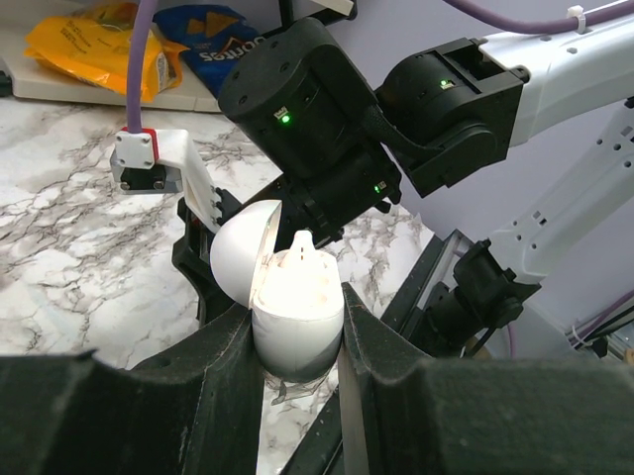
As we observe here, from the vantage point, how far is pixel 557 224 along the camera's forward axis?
1.275 ft

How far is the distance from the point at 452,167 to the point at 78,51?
444 millimetres

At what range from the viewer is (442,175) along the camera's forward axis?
9.31 inches

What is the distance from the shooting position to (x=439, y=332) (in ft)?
1.69

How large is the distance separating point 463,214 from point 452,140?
1.927ft

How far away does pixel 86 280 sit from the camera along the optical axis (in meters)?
0.34

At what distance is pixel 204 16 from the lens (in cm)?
70.5

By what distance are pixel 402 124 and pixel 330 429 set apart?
27.7cm

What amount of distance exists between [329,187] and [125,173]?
4.75 inches

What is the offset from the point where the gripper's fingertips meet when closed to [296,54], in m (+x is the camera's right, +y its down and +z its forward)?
(-0.005, -0.111, 0.041)

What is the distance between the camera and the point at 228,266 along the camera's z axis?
117 millimetres

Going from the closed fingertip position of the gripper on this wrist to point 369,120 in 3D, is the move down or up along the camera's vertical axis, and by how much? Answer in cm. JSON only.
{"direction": "up", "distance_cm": 8.7}

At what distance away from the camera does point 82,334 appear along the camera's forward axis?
0.30 meters

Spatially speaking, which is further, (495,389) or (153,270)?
(153,270)

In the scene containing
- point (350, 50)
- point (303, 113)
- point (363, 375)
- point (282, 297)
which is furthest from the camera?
point (350, 50)

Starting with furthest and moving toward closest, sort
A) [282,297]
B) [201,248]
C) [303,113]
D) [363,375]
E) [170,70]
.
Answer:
[170,70] → [201,248] → [303,113] → [282,297] → [363,375]

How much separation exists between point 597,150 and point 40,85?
0.59m

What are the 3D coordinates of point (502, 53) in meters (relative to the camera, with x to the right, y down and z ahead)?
(0.114, -0.117, 0.238)

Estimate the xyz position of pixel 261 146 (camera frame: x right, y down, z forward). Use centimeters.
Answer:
(-3.3, -5.3, 21.5)

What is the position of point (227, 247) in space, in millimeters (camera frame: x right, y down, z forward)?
(-28, 2, 119)

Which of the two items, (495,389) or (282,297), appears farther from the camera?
(282,297)

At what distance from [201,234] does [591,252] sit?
2.292 ft

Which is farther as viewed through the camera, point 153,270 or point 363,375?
point 153,270

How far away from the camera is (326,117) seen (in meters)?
0.21

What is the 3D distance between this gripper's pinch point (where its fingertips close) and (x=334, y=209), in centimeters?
11.5

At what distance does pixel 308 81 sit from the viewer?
0.635 ft

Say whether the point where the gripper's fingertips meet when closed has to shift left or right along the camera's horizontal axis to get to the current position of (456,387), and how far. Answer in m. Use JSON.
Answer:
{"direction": "right", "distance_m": 0.018}
